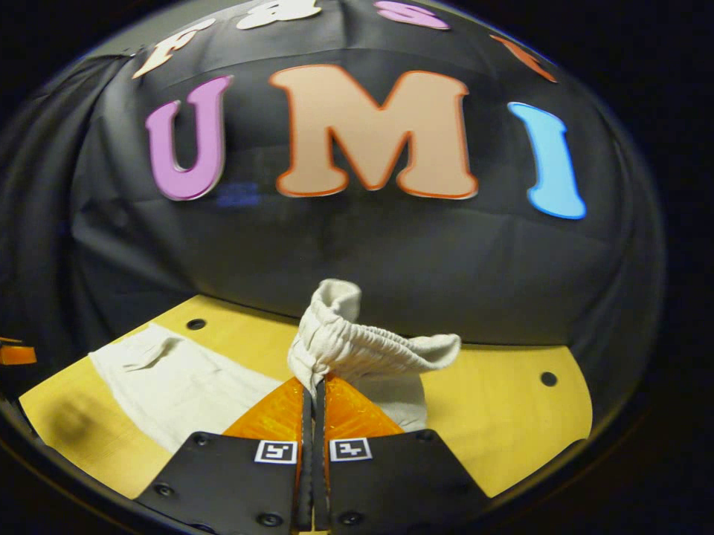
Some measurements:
Prompt: I want to know how far the surface at x=247, y=130 is from the camera. Give it in millimeters. No need to be exact.
Response: 406 mm.

Prompt: If you measured from the camera, how much farther would the surface at x=468, y=293 be than the surface at x=250, y=116 (millimeters)? No need to be exact.
Response: 148 mm.

Prompt: What depth does the camera see the surface at x=506, y=258 at (millimeters)? No need to be exact.
Response: 499 mm.

Prompt: So how far away from us is the surface at x=154, y=235 in this picture (millimeters)? No need to be exact.
Response: 548 mm.

Prompt: i need the depth for the surface at x=428, y=315
Give it in millimeters. No need to be exact.
Response: 569 mm.

Prompt: What distance separates the surface at x=457, y=260 from the camera (millimeters)? No need to be exact.
Response: 510 mm.

